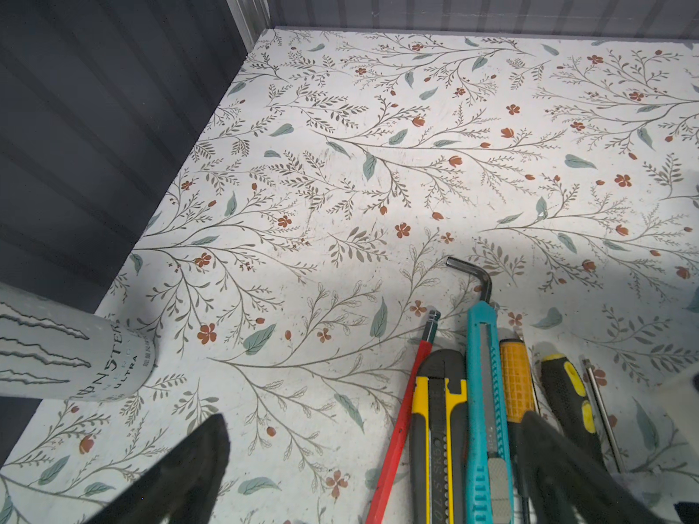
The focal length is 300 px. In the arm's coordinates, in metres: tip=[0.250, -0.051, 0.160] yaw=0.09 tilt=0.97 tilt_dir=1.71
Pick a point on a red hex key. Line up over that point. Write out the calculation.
Red hex key: pixel (401, 422)
Spot straight below the gripper: (384, 434)
Error right in the picture ≈ 0.014 m
Error up in the picture ≈ 0.007 m
Picture right, in the arm's axes = (cos(yaw), sin(yaw)) = (cos(0.09), sin(0.09)) = (0.996, 0.090)
Picture up, in the arm's axes = (-sin(yaw), cos(yaw)) = (-0.090, 0.996)
Move = error right × picture right + error up × picture up = 0.014 × (0.996, 0.090) + 0.007 × (-0.090, 0.996) = (0.013, 0.008) m
New position = tip + move = (0.250, -0.051) + (0.013, 0.008) = (0.263, -0.043) m
Distance to move = √(0.013² + 0.008²) = 0.015 m
Lined up to begin with (within 0.02 m)? 0.015 < 0.02, so yes
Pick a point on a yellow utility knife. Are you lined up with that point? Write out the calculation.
Yellow utility knife: pixel (437, 431)
Spot straight below the gripper: (384, 434)
Error right in the picture ≈ 0.038 m
Error up in the picture ≈ 0.002 m
Picture right, in the arm's axes = (cos(yaw), sin(yaw)) = (cos(0.09), sin(0.09)) = (0.996, 0.090)
Picture up, in the arm's axes = (-sin(yaw), cos(yaw)) = (-0.090, 0.996)
Move = error right × picture right + error up × picture up = 0.038 × (0.996, 0.090) + 0.002 × (-0.090, 0.996) = (0.038, 0.005) m
New position = tip + move = (0.250, -0.051) + (0.038, 0.005) = (0.288, -0.046) m
Distance to move = √(0.038² + 0.005²) = 0.038 m
Lined up (within 0.02 m)? 0.038 ≥ 0.02, so no
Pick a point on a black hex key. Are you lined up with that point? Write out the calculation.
Black hex key: pixel (474, 271)
Spot straight below the gripper: (384, 434)
Error right in the picture ≈ 0.088 m
Error up in the picture ≈ 0.123 m
Picture right, in the arm's axes = (cos(yaw), sin(yaw)) = (cos(0.09), sin(0.09)) = (0.996, 0.090)
Picture up, in the arm's axes = (-sin(yaw), cos(yaw)) = (-0.090, 0.996)
Move = error right × picture right + error up × picture up = 0.088 × (0.996, 0.090) + 0.123 × (-0.090, 0.996) = (0.077, 0.130) m
New position = tip + move = (0.250, -0.051) + (0.077, 0.130) = (0.327, 0.079) m
Distance to move = √(0.077² + 0.130²) = 0.151 m
Lined up (within 0.02 m)? 0.151 ≥ 0.02, so no
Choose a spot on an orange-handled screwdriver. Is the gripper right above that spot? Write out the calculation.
Orange-handled screwdriver: pixel (517, 380)
Spot straight below the gripper: (384, 434)
Error right in the picture ≈ 0.101 m
Error up in the picture ≈ 0.031 m
Picture right, in the arm's axes = (cos(yaw), sin(yaw)) = (cos(0.09), sin(0.09)) = (0.996, 0.090)
Picture up, in the arm's axes = (-sin(yaw), cos(yaw)) = (-0.090, 0.996)
Move = error right × picture right + error up × picture up = 0.101 × (0.996, 0.090) + 0.031 × (-0.090, 0.996) = (0.098, 0.040) m
New position = tip + move = (0.250, -0.051) + (0.098, 0.040) = (0.348, -0.011) m
Distance to move = √(0.098² + 0.040²) = 0.106 m
Lined up (within 0.02 m)? 0.106 ≥ 0.02, so no
